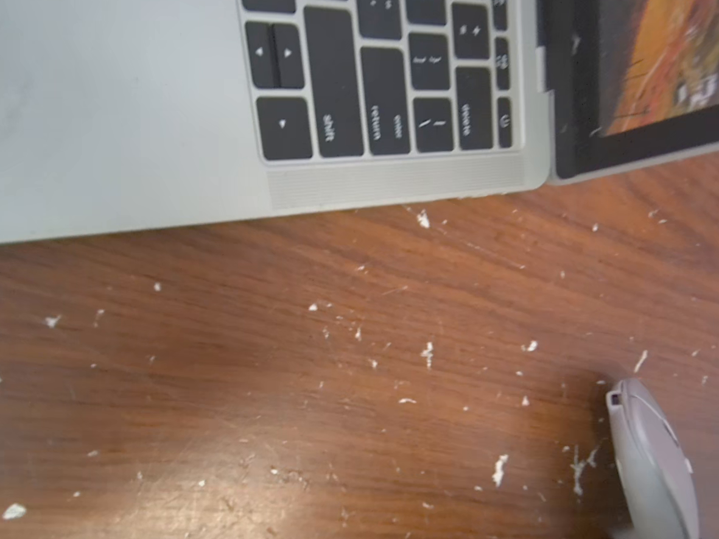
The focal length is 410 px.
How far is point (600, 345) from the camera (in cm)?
24.1
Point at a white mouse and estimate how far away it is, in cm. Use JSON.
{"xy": [654, 469], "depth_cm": 19.8}
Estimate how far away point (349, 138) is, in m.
0.147
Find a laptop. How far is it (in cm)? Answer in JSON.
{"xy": [74, 88], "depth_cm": 11.2}
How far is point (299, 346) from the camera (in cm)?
15.7
